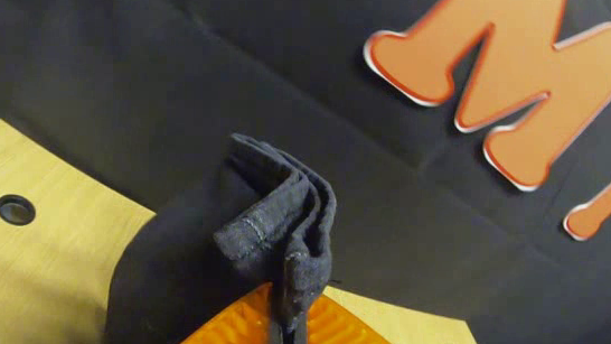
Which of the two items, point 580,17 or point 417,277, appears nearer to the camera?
point 580,17

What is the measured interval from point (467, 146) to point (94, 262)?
55.1 centimetres

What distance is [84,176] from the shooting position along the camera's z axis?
545 mm

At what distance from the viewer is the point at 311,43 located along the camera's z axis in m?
0.38

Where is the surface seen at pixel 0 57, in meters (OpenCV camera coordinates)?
(-0.505, -0.196, 0.402)

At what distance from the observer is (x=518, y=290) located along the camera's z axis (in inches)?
26.77

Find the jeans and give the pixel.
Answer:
(270,228)

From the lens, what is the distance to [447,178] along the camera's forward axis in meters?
0.50

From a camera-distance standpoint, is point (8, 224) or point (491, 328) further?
point (491, 328)

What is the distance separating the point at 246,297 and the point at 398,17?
359 mm

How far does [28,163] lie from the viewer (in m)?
0.47

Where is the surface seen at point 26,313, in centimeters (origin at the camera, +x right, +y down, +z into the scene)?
(-31.2, 19.8, 28.7)

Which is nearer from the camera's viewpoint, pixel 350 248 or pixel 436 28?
pixel 436 28

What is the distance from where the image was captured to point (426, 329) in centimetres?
65.9

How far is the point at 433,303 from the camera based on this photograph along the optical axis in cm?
68.9

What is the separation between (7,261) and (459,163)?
0.63m

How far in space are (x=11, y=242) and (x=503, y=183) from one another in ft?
2.31

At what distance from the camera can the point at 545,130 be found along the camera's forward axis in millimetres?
431
